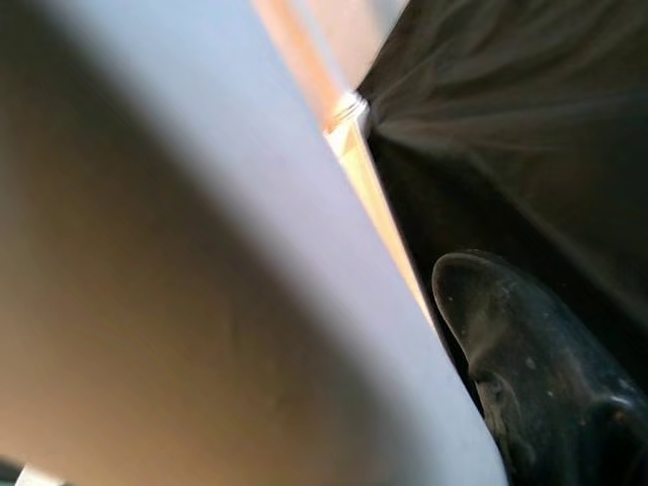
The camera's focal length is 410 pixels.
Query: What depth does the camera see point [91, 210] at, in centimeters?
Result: 6.1 cm
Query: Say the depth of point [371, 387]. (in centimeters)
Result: 3.9 cm
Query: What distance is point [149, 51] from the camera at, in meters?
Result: 0.045 m
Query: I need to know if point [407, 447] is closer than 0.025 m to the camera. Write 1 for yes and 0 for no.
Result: 0
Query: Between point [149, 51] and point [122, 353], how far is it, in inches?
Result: 1.3 in
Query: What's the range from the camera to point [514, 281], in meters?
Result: 0.081 m
